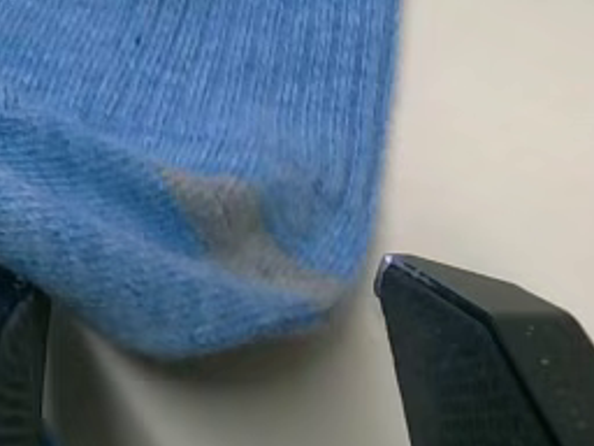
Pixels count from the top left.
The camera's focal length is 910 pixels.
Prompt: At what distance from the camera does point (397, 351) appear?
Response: 9.5 centimetres

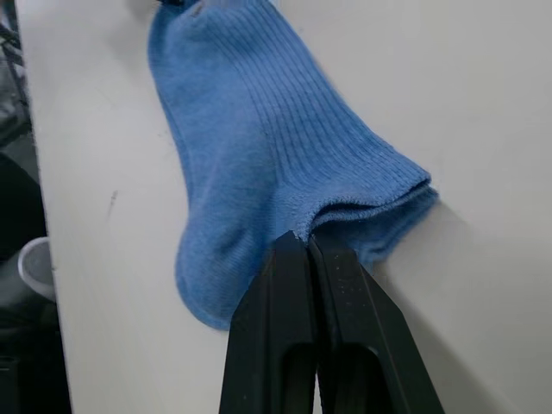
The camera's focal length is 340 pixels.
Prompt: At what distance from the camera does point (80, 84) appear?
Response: 24.5 centimetres

